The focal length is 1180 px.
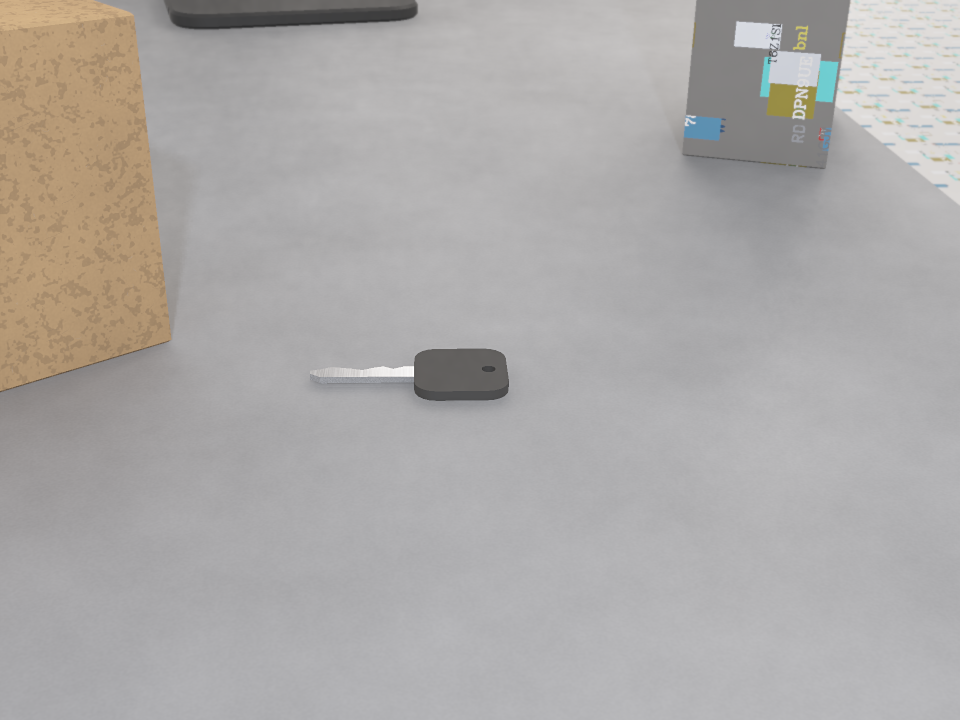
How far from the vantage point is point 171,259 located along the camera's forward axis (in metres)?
0.415

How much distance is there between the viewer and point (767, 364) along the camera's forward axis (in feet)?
1.139

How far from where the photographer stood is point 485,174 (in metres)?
0.507

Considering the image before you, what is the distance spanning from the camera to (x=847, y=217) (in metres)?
0.463

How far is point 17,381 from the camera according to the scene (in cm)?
32.7

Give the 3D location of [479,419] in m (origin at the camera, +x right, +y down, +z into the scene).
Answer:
(0.000, 0.016, 0.316)

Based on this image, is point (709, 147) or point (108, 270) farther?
point (709, 147)

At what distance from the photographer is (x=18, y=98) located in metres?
0.300

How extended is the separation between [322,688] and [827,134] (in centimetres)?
37.7

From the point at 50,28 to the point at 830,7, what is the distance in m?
0.324

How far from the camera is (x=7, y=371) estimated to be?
32.4 cm

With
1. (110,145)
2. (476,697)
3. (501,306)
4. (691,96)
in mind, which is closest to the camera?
(476,697)

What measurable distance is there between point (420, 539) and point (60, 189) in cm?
14.0

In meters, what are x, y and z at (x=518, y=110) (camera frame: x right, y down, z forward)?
(0.020, -0.128, 0.603)

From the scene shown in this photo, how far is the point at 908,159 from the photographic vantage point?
8.750 feet

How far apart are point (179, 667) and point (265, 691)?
0.061 ft

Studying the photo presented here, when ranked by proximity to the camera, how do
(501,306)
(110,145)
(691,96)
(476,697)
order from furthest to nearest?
(691,96) > (501,306) > (110,145) > (476,697)

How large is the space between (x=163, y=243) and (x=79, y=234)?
0.345 ft

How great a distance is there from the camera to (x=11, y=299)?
318mm

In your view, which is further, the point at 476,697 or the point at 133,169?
the point at 133,169

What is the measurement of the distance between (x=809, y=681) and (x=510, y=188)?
0.984ft

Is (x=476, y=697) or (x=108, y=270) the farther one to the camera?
(x=108, y=270)

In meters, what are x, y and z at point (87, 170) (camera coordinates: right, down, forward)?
(-0.106, -0.051, 0.319)
